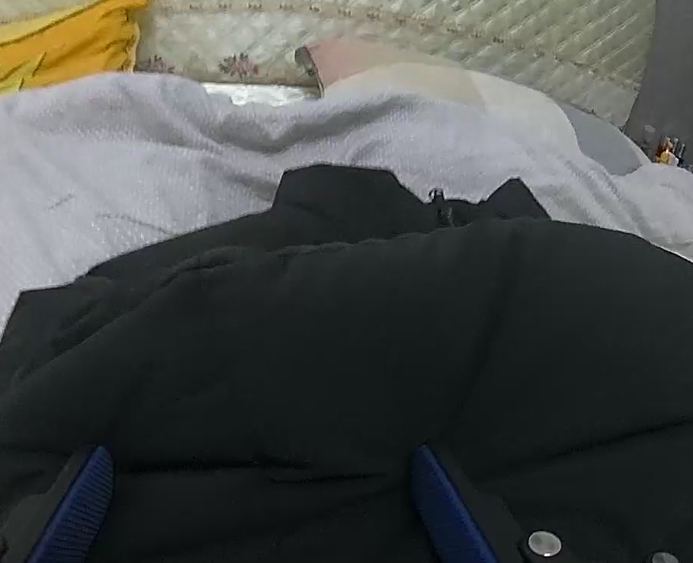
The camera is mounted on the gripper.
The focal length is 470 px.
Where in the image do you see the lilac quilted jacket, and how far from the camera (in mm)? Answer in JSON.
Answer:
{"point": null, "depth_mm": null}
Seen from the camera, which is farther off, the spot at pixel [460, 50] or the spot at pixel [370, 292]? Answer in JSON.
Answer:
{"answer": "spot at pixel [460, 50]"}
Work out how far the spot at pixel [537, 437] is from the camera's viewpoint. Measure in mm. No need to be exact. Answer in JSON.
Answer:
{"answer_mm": 122}
